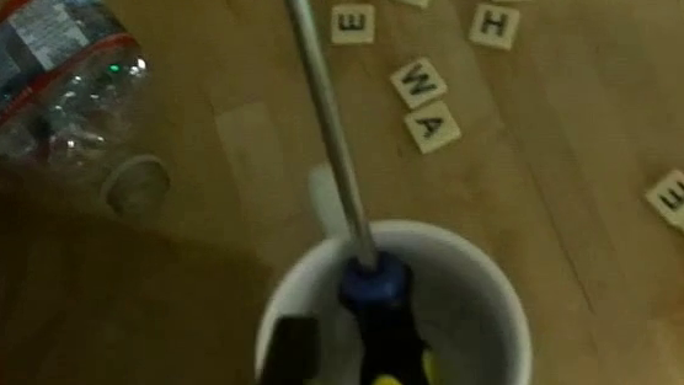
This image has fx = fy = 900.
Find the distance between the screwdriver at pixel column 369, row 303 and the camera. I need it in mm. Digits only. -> 270
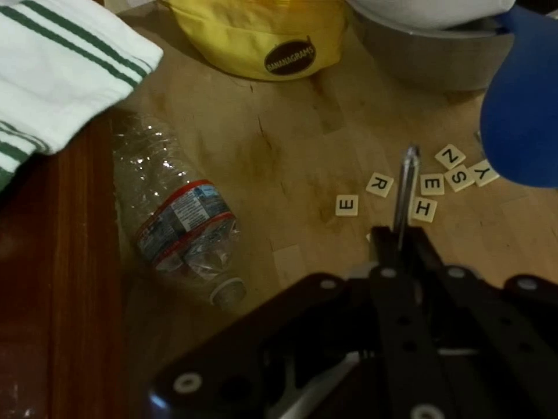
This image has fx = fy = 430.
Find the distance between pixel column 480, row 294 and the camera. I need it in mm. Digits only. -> 110
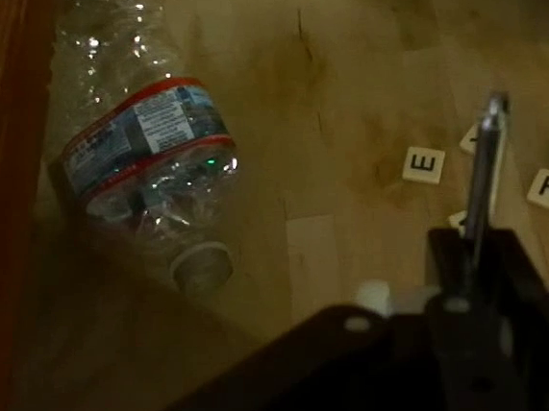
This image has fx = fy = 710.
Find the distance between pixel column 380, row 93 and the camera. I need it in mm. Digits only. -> 376
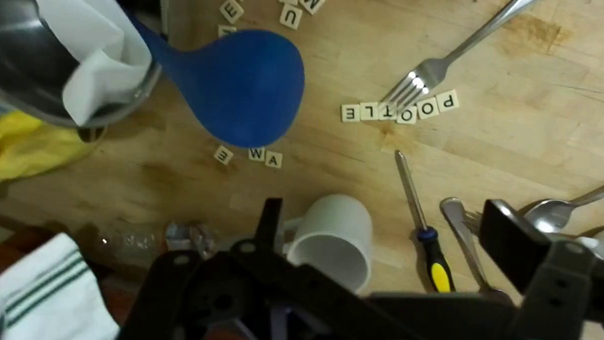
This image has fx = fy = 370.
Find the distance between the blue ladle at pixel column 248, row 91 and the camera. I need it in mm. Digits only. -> 243
